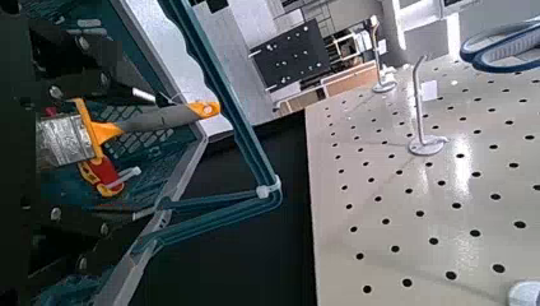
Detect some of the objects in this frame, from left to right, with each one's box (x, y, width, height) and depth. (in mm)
1. teal plastic crate: [36, 0, 247, 305], 206 mm
2. white pegboard: [306, 57, 234, 249], 215 mm
3. metal peg hook: [371, 24, 26, 69], 442 mm
4. metal peg hook: [409, 55, 39, 101], 296 mm

